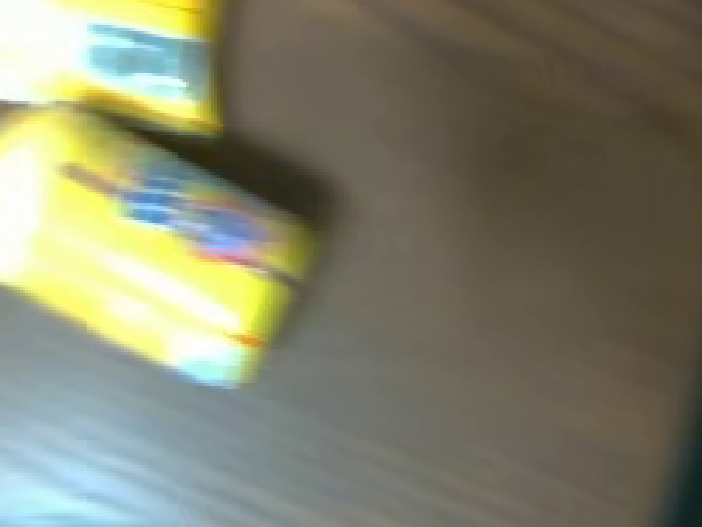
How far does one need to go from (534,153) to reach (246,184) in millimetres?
100

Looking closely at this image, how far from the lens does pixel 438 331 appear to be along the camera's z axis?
31.3 centimetres

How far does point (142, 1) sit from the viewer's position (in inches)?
11.17

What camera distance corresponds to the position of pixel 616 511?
31.1cm

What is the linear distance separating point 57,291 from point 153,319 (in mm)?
30

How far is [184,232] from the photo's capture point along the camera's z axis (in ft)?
0.851

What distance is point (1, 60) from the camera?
0.936 ft

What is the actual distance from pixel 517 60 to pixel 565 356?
10.4 cm

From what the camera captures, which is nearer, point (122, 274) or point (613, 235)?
point (122, 274)

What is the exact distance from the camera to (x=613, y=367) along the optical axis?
31.3 centimetres

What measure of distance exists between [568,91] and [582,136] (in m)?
0.017

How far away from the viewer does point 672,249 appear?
1.034 ft

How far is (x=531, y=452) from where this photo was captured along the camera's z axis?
31.1 centimetres

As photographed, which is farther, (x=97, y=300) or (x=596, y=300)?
(x=596, y=300)

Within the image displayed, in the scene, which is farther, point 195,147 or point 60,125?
point 195,147

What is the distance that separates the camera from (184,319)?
10.23 inches

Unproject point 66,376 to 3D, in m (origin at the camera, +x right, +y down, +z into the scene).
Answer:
(-0.095, 0.038, 0.310)

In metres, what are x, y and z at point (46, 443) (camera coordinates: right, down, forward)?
(-0.101, 0.060, 0.309)

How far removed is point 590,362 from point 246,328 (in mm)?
124

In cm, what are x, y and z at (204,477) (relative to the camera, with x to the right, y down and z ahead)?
(-4.9, 7.1, 30.9)

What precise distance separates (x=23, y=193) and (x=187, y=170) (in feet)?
0.152
